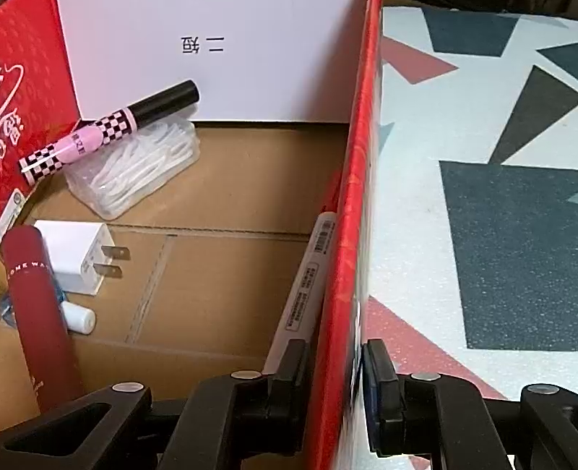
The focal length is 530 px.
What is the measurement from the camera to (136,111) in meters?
0.319

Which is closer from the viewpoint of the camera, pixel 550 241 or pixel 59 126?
pixel 550 241

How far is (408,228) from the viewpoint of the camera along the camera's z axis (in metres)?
0.303

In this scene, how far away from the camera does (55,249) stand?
10.42 inches

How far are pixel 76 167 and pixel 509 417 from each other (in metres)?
0.293

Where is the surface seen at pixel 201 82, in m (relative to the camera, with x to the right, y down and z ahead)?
(-0.058, -0.099, 0.345)

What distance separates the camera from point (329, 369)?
0.100 m

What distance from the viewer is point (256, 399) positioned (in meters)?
0.095

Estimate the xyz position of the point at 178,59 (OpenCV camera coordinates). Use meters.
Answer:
(-0.073, -0.113, 0.336)

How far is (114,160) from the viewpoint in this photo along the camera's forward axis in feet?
1.037

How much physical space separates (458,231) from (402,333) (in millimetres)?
79

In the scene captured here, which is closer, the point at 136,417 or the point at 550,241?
the point at 136,417

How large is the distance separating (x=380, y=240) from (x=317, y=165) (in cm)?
6.5

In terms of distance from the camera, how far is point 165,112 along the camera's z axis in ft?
1.083

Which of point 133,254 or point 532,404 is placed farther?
point 133,254

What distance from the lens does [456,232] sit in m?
0.297

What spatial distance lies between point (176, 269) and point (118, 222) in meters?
0.057

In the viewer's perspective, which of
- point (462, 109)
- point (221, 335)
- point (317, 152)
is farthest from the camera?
point (462, 109)

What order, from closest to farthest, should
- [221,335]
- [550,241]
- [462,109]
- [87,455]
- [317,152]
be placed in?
1. [87,455]
2. [221,335]
3. [550,241]
4. [317,152]
5. [462,109]

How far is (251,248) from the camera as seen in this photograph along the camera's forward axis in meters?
0.287

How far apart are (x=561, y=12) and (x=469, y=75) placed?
725 millimetres

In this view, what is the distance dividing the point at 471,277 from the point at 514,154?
120 millimetres

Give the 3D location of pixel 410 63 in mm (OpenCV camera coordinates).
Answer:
(102, -147, 442)
